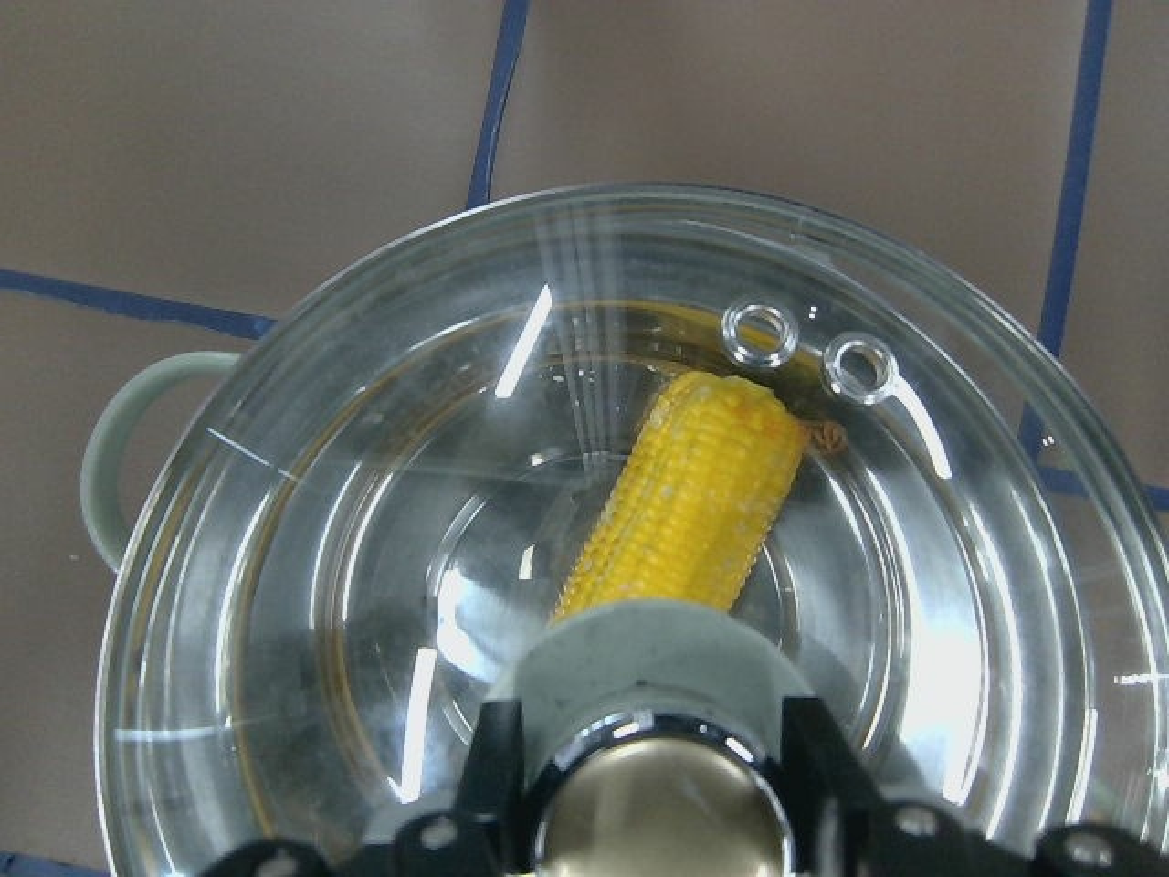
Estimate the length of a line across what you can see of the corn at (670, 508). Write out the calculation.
True size ≈ 4.9 cm
Endpoints: (616, 482), (759, 551)
Size in the image = sqrt((759 - 616)^2 + (551 - 482)^2) = 159 px
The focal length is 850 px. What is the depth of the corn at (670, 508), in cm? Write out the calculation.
Distance from the camera = focal length * true size / size in the image = 850 * 4.9 / 159 = 26.2 cm
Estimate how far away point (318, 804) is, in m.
0.24
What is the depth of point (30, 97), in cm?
35.7
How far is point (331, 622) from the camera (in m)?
0.25
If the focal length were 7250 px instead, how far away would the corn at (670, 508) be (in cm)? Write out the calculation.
Distance from the camera = focal length * true size / size in the image = 7250 * 4.9 / 159 = 223.4 cm
